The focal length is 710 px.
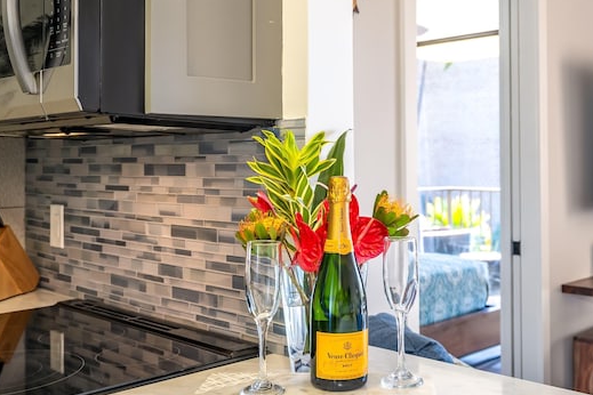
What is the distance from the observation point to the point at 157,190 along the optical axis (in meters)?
1.64

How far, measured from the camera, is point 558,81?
10.8ft

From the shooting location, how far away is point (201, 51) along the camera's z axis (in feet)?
4.20

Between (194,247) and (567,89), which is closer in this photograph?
(194,247)

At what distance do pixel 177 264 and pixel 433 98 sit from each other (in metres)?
5.89

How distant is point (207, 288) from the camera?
152 centimetres

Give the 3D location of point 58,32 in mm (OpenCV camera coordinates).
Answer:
(-403, -280, 1190)

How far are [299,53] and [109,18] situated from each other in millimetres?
356

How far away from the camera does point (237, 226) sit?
1.43m

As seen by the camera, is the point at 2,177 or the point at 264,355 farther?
the point at 2,177

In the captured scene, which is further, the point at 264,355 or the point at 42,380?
the point at 42,380

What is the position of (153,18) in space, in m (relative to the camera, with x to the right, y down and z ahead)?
(-0.25, -0.31, 1.22)

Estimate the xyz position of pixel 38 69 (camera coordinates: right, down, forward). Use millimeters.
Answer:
(-459, -229, 1248)

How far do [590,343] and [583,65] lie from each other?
1.31m

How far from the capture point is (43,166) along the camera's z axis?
209cm

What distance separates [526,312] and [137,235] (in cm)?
210

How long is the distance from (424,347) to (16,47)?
1062mm

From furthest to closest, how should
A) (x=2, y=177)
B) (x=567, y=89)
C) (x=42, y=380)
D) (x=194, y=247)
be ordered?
1. (x=567, y=89)
2. (x=2, y=177)
3. (x=194, y=247)
4. (x=42, y=380)

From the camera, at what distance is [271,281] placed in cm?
103

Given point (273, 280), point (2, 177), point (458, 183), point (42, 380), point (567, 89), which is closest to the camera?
point (273, 280)

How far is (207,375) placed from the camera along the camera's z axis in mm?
1256

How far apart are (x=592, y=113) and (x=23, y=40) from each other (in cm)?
301

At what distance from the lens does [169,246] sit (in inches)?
63.6
